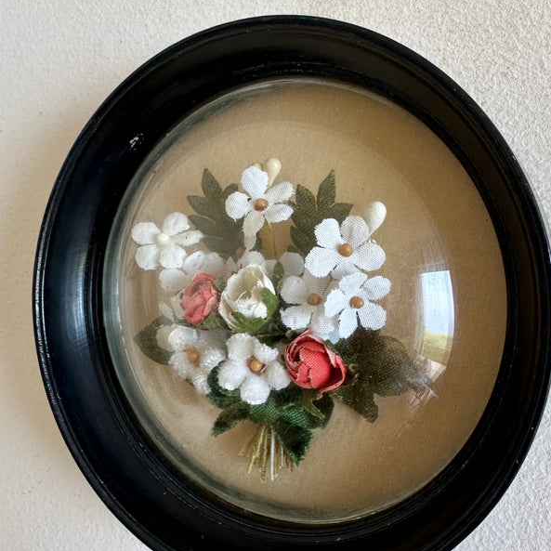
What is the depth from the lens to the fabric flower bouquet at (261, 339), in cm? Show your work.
Edges: (209, 170), (347, 408)
Physical size across the view ≈ 5.8 cm
Apparent size = √((347 - 209)² + (408 - 170)²) = 275 px
Focal length ≈ 700 px
Distance from the camera = focal length × physical size / apparent size = 700 × 5.8 / 275 = 14.8 cm
